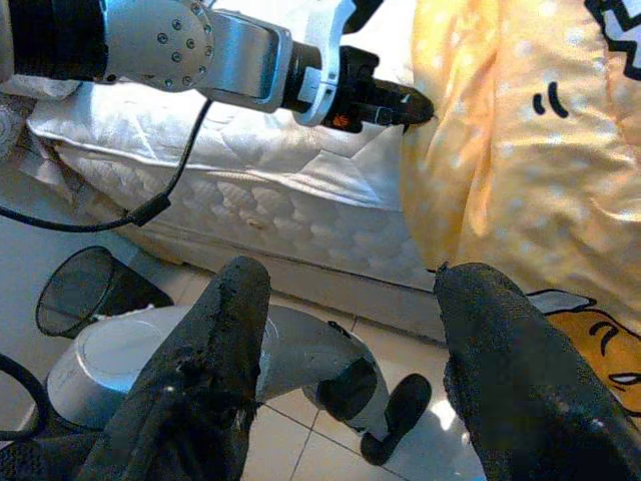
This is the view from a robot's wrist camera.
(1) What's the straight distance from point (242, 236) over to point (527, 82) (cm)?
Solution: 60.6
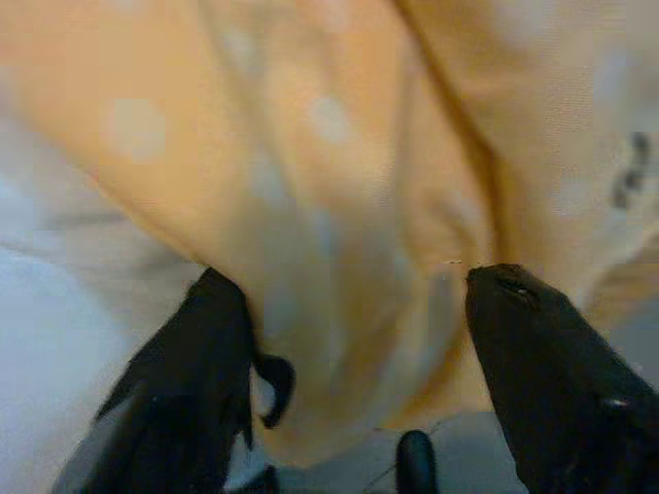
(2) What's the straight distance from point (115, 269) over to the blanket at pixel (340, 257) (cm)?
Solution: 5.0
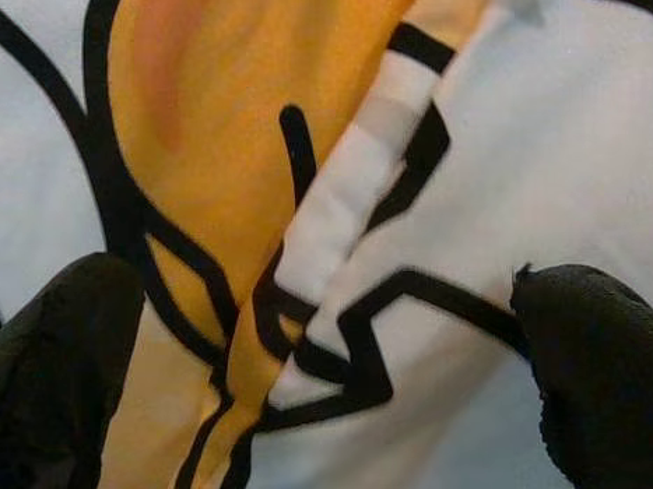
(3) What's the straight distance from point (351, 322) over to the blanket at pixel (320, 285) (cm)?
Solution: 1.0
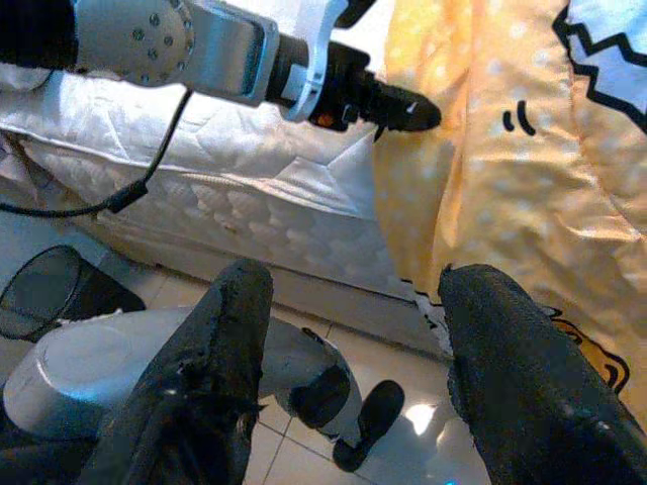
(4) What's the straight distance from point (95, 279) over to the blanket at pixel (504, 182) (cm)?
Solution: 106.9
